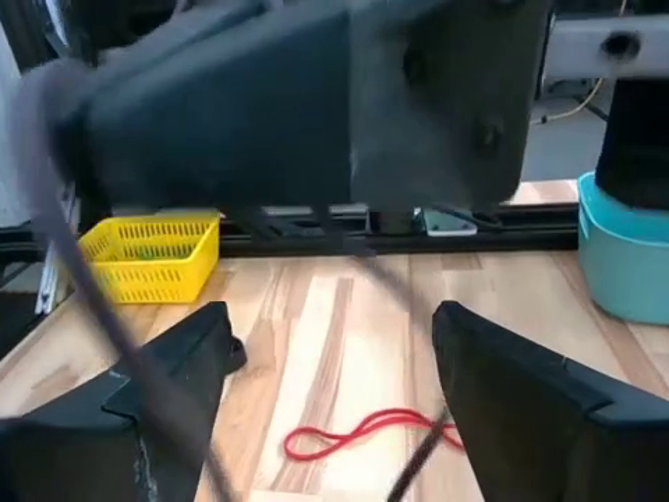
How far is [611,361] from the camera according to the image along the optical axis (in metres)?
0.342

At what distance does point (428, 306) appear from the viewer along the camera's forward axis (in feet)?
1.371

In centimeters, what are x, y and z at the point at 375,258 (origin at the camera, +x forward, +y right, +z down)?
(50.2, 4.3, 0.8)

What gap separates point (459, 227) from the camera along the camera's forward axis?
49.5 centimetres

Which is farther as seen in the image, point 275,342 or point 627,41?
point 275,342

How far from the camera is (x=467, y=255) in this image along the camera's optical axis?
1.600ft

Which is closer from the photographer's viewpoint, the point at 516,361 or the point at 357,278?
the point at 516,361

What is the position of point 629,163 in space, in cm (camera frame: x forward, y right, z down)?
(10.3, 6.4, -1.9)

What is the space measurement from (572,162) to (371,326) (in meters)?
2.884

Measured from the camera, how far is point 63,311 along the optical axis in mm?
458

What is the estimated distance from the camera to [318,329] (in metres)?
0.402

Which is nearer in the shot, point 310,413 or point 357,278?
point 310,413

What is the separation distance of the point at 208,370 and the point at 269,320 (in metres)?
0.340

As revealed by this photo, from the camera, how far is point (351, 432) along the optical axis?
302 mm

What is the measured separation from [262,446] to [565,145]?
11.024 ft

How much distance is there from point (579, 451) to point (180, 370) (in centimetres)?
5.8

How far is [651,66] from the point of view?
0.088 m
